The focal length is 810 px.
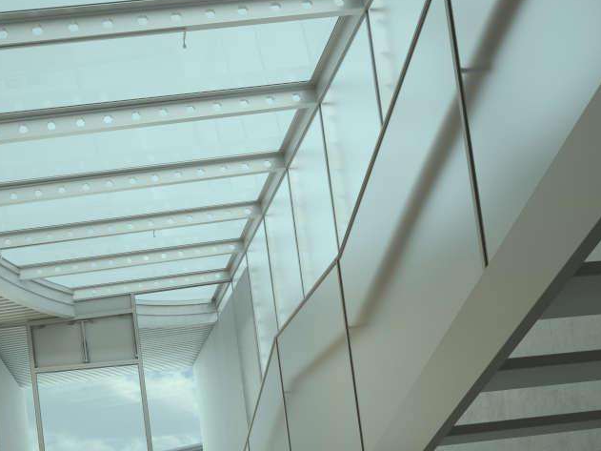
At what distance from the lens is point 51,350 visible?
14930 millimetres

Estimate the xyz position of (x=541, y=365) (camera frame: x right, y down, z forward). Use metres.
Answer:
(0.80, 0.46, 2.74)

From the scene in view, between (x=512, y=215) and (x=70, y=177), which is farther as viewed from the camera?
(x=70, y=177)

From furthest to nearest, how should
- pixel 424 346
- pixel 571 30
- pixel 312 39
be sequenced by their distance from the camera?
pixel 312 39, pixel 424 346, pixel 571 30

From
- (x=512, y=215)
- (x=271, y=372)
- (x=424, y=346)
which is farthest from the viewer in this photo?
(x=271, y=372)

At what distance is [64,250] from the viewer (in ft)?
43.5

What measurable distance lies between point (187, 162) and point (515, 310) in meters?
9.04

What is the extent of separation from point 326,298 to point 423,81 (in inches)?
58.2

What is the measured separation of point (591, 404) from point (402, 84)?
2417 mm

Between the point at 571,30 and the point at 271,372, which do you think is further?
the point at 271,372

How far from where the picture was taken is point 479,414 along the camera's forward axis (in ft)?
19.5

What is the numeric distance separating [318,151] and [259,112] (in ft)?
2.63

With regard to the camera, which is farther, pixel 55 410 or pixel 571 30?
pixel 55 410

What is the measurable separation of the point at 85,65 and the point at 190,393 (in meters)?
8.08

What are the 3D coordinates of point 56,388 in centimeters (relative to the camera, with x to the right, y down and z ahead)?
(-451, 288, 1464)

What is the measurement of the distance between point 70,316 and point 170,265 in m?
2.08

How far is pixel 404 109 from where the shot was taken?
322 cm

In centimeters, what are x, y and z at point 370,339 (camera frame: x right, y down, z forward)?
(31, 49, 360)

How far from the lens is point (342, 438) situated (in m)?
4.04

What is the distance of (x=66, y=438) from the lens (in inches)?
565

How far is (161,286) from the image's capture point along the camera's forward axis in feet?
51.8

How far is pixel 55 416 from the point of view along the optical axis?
14450 mm

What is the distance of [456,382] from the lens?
272 cm
